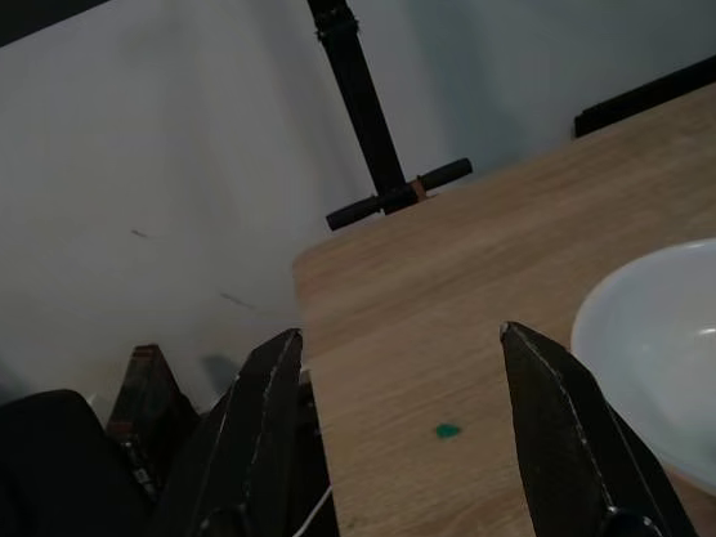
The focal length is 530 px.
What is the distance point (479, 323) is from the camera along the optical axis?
0.353 metres

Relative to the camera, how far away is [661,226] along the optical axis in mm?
376

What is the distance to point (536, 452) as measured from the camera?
0.090 m

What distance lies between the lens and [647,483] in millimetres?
68

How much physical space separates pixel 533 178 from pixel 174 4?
675 millimetres

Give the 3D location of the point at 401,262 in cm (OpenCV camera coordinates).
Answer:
(3.7, -0.6, 44.8)

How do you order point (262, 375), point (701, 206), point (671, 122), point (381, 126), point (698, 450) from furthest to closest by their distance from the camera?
point (381, 126)
point (671, 122)
point (701, 206)
point (698, 450)
point (262, 375)

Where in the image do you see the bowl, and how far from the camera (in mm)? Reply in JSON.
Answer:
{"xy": [688, 356], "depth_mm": 275}

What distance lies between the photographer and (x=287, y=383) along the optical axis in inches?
3.87

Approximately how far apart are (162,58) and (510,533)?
0.892 meters

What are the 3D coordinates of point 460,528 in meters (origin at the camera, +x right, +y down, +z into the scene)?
(0.048, 0.121, 0.241)

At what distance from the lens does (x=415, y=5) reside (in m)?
0.920

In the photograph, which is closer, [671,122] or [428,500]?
[428,500]

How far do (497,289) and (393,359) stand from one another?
0.305 ft

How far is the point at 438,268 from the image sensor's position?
16.59 inches

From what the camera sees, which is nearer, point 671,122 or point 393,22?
point 671,122

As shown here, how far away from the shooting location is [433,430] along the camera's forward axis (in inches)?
11.57

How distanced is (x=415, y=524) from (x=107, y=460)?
2.453 feet
